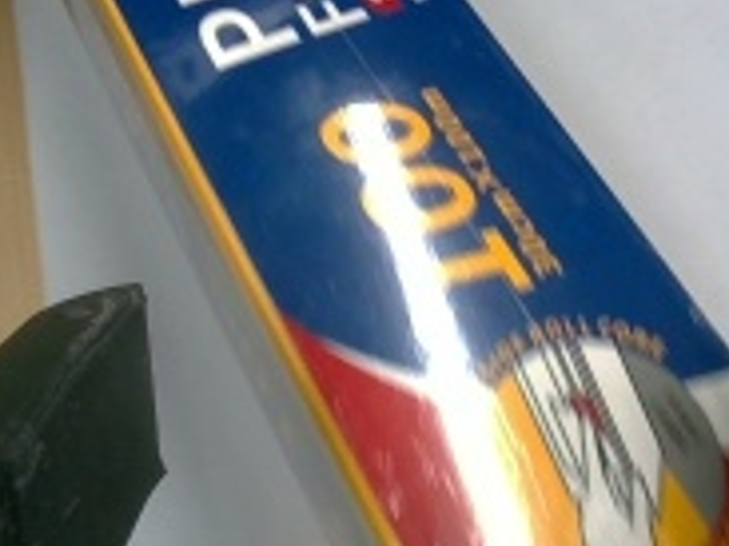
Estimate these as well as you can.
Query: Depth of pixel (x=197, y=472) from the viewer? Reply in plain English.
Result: It's 0.207 m away.
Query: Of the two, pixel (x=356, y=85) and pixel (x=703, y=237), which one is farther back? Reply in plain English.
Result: Pixel (x=703, y=237) is further.
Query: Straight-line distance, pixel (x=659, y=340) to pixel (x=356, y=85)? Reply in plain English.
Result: The distance is about 0.062 m.
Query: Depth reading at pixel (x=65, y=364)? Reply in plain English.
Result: Looks like 0.081 m.
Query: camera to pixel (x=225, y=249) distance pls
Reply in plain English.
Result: Looks like 0.119 m.
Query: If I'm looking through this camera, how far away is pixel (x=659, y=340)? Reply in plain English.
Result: Pixel (x=659, y=340) sits about 0.112 m away.
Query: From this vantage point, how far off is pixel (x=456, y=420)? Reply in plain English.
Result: Approximately 0.102 m.
